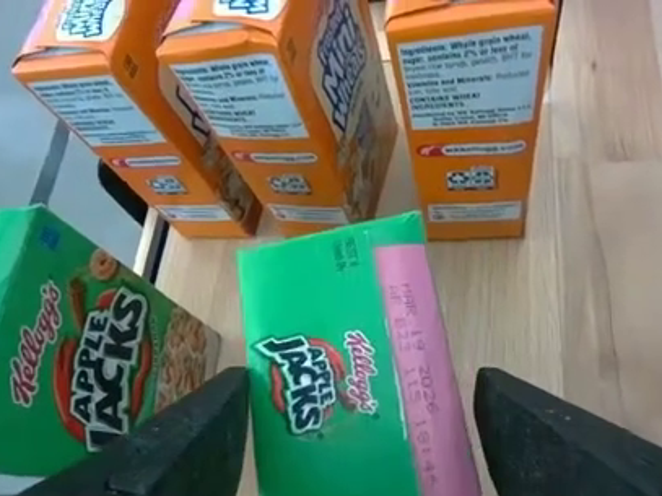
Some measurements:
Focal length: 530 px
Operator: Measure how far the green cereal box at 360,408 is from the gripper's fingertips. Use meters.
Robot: 0.008
